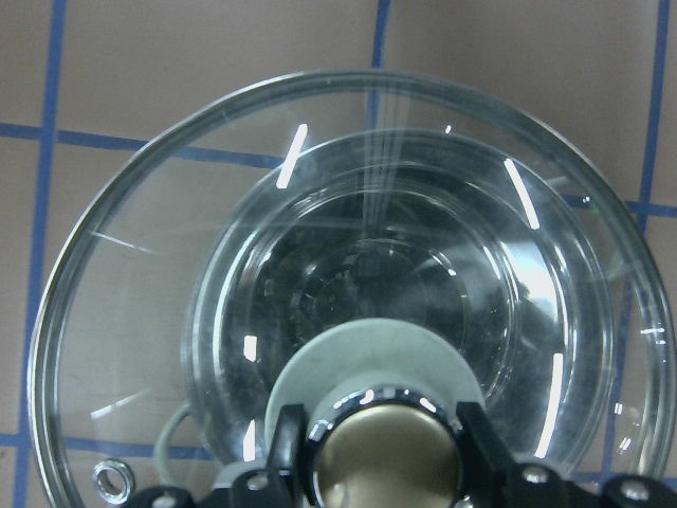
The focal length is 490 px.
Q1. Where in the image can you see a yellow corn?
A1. This image doesn't seem to have a yellow corn in it.

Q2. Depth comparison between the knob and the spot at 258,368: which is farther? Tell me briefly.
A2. Probably the spot at 258,368.

